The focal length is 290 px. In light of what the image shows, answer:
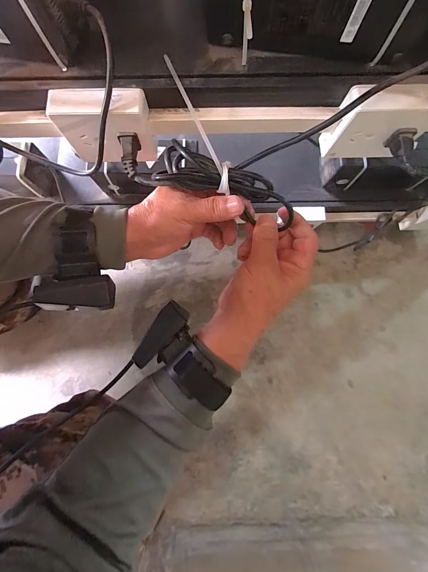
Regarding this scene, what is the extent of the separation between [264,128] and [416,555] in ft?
2.32

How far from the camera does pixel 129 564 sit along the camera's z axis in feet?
0.87

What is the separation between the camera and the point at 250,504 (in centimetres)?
65.8

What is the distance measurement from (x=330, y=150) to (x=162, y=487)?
357 mm

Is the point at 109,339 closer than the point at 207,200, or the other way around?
the point at 207,200

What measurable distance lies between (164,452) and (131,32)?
1.407ft

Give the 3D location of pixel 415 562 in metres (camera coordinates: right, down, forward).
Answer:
(0.315, 0.415, 0.553)

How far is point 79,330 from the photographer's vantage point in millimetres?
687

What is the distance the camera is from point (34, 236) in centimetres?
25.3

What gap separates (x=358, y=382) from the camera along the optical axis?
679mm

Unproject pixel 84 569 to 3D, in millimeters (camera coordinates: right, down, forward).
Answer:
(-91, 190, 242)

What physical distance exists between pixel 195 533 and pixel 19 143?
2.484 feet

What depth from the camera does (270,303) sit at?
0.28 metres

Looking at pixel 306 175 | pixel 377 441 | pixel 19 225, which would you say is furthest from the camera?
pixel 377 441

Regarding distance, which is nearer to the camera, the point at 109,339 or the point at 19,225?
the point at 19,225

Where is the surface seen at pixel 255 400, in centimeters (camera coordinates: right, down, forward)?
(8.6, 22.2, 66.4)

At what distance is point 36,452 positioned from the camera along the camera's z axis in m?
0.35

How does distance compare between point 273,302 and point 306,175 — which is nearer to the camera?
point 273,302

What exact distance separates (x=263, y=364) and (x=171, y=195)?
0.50m

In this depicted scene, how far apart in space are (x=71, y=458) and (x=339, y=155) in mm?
406

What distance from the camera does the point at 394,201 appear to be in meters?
0.53

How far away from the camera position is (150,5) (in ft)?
0.85

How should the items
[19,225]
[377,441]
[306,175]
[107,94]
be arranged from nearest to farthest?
[107,94], [19,225], [306,175], [377,441]
